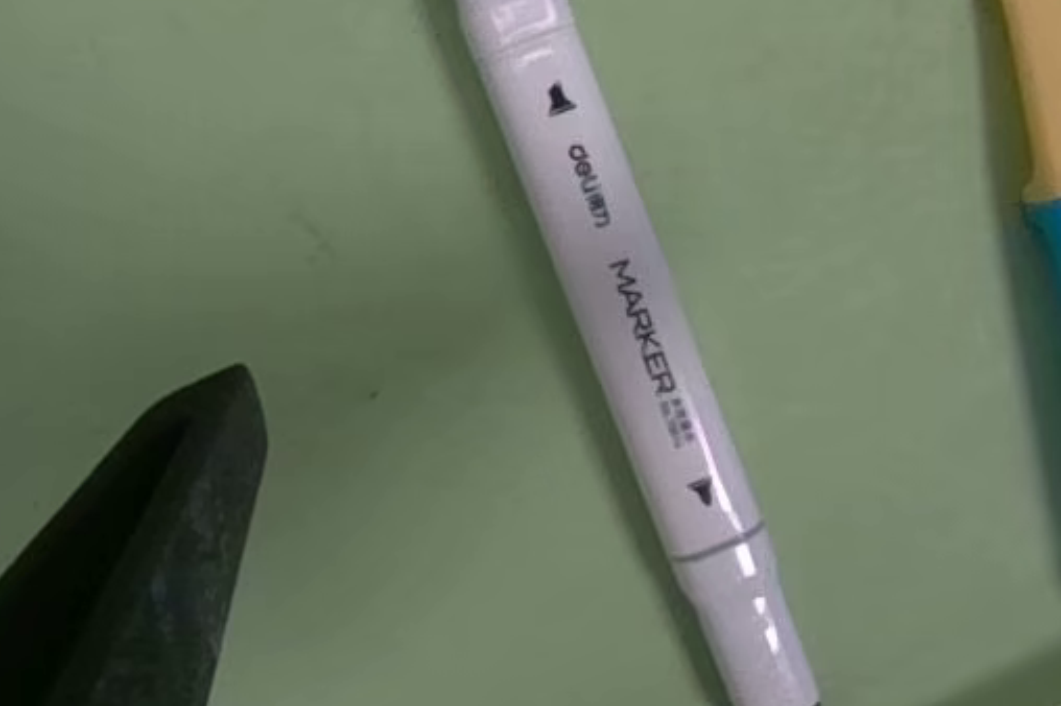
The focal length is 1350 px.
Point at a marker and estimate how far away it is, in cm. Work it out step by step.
Pixel: (514, 9)
Edges: (562, 282), (658, 246)
Apparent span = √((658 - 562)² + (282 - 246)²) = 103 px
True span ≈ 1.5 cm
Depth = focal length × true span / apparent span = 1350 × 1.5 / 103 = 19.7 cm
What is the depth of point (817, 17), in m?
0.212
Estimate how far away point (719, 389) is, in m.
0.219
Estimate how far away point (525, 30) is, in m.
0.190
